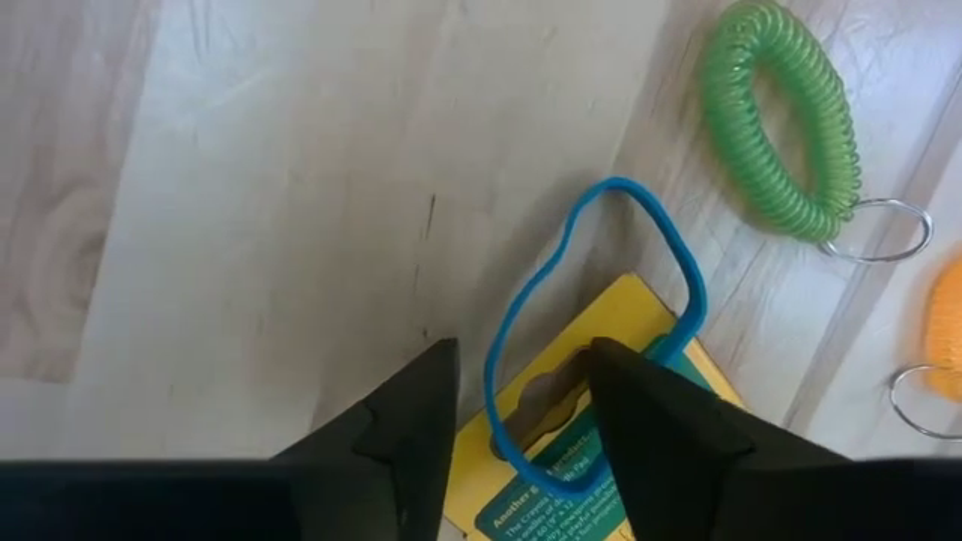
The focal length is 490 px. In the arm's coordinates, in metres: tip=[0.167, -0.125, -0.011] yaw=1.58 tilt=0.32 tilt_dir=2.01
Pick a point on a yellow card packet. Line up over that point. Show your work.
Yellow card packet: pixel (638, 307)
Where the gripper would land: (529, 359)
Error right in the image ≈ 0.021 m
Error up in the image ≈ 0.013 m
Image right, in the arm's axes = (cos(yaw), sin(yaw)) = (cos(1.58), sin(1.58)) = (-0.009, 1.000)
Image up, in the arm's axes = (-sin(yaw), cos(yaw)) = (-1.000, -0.009)
Move = error right × image right + error up × image up = 0.021 × (-0.009, 1.000) + 0.013 × (-1.000, -0.009) = (-0.013, 0.021) m
New position = tip + move = (0.167, -0.125) + (-0.013, 0.021) = (0.154, -0.104) m
Length of the move = √((-0.013)² + 0.021²) = 0.025 m
Lined up before the move (within 0.02 m)? 0.025 ≥ 0.02, so no
